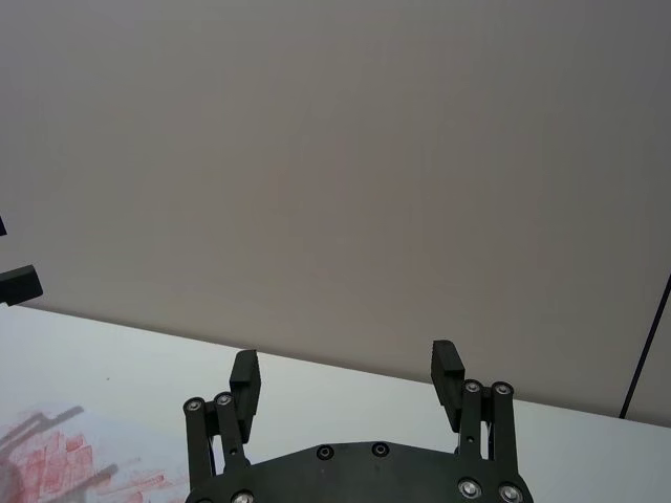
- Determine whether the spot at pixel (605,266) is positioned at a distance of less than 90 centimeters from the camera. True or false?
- True.
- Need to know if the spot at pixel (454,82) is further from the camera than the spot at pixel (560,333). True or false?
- False.
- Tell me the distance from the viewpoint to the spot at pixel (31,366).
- 41.1 centimeters.
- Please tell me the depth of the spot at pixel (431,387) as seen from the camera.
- 42.6 centimeters.
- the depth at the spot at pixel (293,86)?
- 35.8 centimeters.
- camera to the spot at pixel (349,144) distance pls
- 36.8 centimeters.
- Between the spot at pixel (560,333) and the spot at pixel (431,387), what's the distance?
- 13.8 centimeters.
